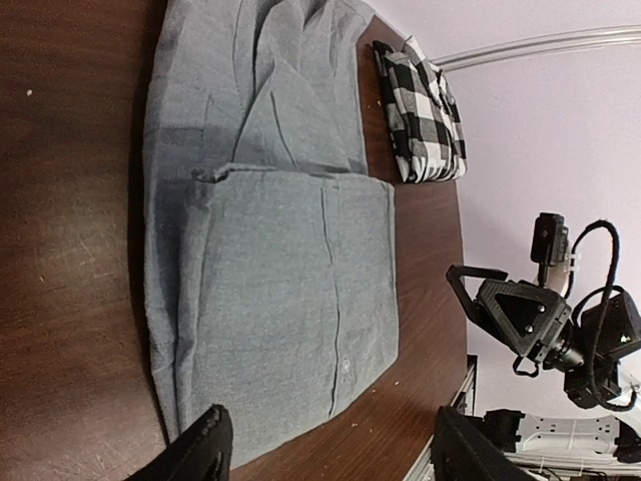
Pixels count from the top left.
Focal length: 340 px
How far is the checked shirt at (421, 100) away from the spot at (360, 55)? In inches, please. Leave out the unit.
Answer:
4.2
How far is the spot at (575, 348) away from the spot at (245, 23)? In inches, please. Leave out the unit.
Answer:
17.0
How far is the spot at (404, 291) away from the spot at (478, 45)? In inches, please. Leave out the unit.
Answer:
22.6
How far is the spot at (116, 444) away from the spot at (348, 183)? In inches, please. Leave out the unit.
Answer:
9.9
what depth is the checked shirt at (421, 100) at
In inches, please. Leave out the unit.
Answer:
16.5
How big is the depth gap between the spot at (404, 291) and the spot at (575, 348)? In inches, please. Leave out the unit.
Answer:
5.3
